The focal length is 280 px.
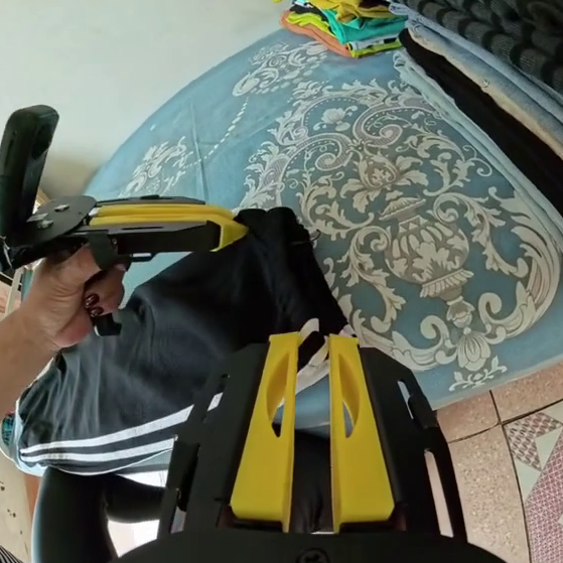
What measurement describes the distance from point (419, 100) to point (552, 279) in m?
0.324

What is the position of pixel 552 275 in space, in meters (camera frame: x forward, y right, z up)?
(0.186, 0.244, 0.021)

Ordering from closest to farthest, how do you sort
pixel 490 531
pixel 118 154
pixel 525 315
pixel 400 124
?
pixel 525 315
pixel 400 124
pixel 490 531
pixel 118 154

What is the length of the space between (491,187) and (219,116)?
635 mm

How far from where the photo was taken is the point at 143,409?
36.6 cm

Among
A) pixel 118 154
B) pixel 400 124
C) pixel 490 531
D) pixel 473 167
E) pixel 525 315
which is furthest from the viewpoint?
pixel 118 154

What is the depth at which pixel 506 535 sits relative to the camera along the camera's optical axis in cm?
41.7

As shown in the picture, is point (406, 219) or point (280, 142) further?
point (280, 142)

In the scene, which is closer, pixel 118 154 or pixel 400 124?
pixel 400 124

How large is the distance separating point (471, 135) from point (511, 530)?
0.993 m

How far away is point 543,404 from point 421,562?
0.921 meters

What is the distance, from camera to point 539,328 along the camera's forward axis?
0.627 ft

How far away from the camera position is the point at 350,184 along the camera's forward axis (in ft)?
1.138

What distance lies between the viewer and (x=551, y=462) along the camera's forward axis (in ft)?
1.453

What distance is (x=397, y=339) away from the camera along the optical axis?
0.783 ft

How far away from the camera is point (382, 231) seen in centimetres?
29.4

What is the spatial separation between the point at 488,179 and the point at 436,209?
0.076 meters

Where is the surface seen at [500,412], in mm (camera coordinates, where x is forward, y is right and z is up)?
(597, 633, -349)

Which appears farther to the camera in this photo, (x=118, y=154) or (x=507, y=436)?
(x=118, y=154)

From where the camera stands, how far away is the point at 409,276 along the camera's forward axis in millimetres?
256

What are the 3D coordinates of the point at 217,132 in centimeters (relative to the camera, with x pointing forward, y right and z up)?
(61.8, -15.2, 34.6)

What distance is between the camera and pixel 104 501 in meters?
0.461

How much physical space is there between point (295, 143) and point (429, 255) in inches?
11.76
